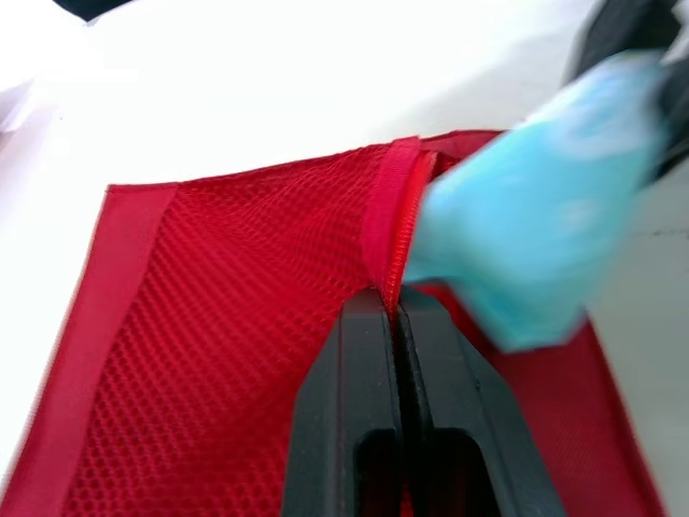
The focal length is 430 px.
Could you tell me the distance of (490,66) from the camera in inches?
7.71

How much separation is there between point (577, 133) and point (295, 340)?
0.083m

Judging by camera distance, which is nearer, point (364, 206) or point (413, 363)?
point (413, 363)

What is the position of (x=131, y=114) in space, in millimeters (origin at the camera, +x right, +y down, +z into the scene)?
(-165, -111, 317)

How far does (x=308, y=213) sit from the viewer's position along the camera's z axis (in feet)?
0.425

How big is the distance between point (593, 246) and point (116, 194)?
7.44 inches

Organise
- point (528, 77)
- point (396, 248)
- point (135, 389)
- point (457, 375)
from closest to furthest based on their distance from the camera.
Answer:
point (457, 375), point (396, 248), point (135, 389), point (528, 77)

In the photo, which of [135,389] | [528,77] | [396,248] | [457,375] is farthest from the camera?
[528,77]

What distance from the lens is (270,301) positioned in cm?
12.0

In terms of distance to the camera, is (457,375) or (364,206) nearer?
(457,375)

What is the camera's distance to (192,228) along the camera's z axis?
153 mm

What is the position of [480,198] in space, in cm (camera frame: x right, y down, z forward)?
(2.9, -1.4, 9.3)

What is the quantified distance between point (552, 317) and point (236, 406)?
0.079 m

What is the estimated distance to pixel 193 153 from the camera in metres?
0.249

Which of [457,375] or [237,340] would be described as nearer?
[457,375]

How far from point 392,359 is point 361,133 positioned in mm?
155

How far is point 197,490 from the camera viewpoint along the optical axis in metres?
0.103

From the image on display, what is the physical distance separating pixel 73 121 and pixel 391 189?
1.196 ft

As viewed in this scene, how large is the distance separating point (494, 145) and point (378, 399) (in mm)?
69

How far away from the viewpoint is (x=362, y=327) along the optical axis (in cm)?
7.3

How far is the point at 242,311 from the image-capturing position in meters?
0.123

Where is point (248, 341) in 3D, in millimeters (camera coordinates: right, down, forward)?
(-28, 22, 116)

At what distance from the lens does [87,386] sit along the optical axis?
138 millimetres
